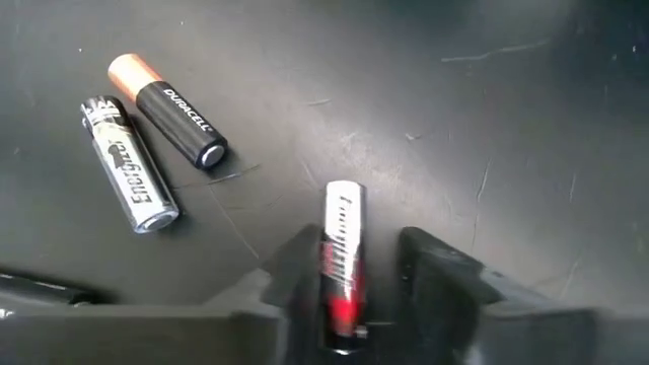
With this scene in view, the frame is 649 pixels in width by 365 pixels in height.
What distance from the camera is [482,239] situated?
9.2cm

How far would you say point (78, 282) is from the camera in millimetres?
87

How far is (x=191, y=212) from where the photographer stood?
0.302 ft

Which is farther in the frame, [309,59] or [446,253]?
[309,59]

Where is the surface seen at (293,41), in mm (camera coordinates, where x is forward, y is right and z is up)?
(101, -10, 44)

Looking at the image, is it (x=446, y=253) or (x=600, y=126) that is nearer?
(x=446, y=253)

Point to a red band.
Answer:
(344, 308)

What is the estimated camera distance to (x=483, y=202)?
3.73 inches

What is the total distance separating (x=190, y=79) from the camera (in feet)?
0.321

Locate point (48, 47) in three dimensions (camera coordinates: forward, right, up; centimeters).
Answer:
(9.9, -8.4, 4.2)

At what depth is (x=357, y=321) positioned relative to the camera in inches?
3.38

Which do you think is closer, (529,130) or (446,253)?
(446,253)

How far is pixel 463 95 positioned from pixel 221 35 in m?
0.077

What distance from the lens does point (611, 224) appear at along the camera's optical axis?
3.72 inches

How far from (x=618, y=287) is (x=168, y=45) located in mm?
148

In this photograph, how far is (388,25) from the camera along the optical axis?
105 millimetres

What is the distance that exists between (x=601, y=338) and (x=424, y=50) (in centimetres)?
9.1
